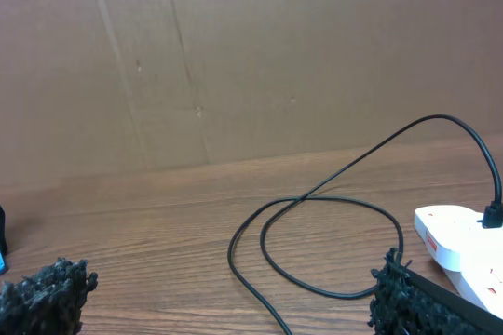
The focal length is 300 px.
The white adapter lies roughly 27.2 cm from the fingertips.
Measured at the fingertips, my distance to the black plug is 28.3 cm.
